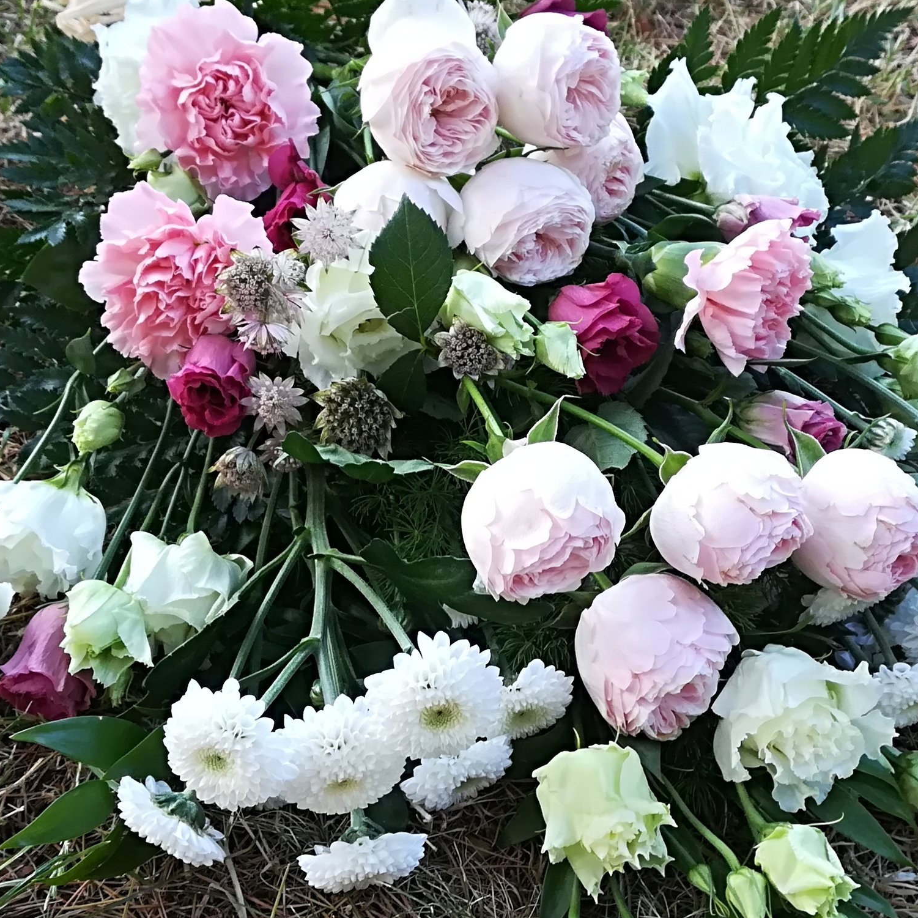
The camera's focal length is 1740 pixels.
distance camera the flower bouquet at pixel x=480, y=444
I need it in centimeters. 63.4 centimeters
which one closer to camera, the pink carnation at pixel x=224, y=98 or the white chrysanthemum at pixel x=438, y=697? The white chrysanthemum
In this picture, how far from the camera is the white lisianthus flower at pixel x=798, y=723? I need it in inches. 23.5 inches
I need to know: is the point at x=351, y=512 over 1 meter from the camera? No
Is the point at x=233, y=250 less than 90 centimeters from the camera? Yes
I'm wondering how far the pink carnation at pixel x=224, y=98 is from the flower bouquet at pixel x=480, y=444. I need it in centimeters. 17.6 centimeters
